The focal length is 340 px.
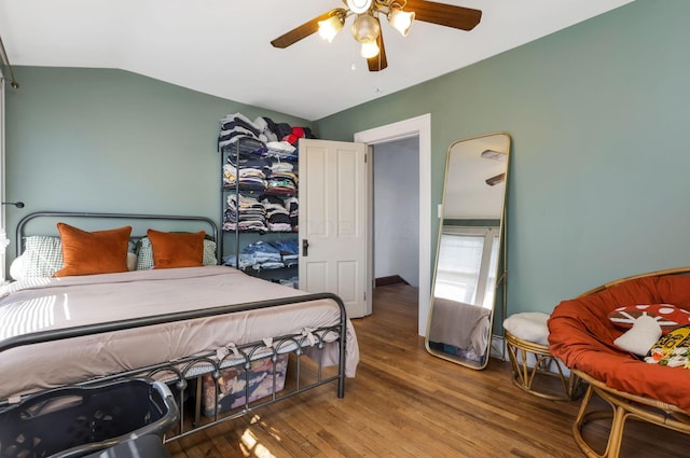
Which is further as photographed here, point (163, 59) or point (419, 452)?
point (163, 59)

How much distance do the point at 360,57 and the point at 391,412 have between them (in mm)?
2699

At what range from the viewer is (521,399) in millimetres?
2186

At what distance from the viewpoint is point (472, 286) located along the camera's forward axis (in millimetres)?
2865

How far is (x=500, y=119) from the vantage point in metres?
2.87

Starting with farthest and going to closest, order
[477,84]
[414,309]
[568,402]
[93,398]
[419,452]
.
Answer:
[414,309] → [477,84] → [568,402] → [419,452] → [93,398]

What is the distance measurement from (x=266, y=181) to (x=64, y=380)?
9.11 ft

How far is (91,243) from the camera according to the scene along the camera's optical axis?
2.78 m

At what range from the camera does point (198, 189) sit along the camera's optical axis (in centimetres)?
373

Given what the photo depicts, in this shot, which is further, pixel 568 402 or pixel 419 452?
pixel 568 402

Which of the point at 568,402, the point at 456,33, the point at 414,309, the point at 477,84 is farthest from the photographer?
the point at 414,309

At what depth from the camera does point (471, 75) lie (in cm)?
304

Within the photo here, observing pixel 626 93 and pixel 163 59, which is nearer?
pixel 626 93

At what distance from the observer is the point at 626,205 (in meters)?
2.23

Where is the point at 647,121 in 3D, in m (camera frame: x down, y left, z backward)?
(-0.67, -1.89, -2.15)

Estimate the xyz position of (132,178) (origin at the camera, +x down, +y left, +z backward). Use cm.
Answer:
(-49, 206, -333)

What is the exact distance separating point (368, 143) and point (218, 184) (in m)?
1.77

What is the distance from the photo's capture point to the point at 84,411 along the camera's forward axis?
1.24 meters

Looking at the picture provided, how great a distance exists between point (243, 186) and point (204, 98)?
1062 mm

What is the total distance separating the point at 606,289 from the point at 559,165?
0.93m

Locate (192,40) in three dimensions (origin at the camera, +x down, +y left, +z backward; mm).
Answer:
(-1468, 1187, -2676)

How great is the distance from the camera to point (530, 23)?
241 centimetres

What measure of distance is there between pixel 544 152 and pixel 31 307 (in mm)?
3409
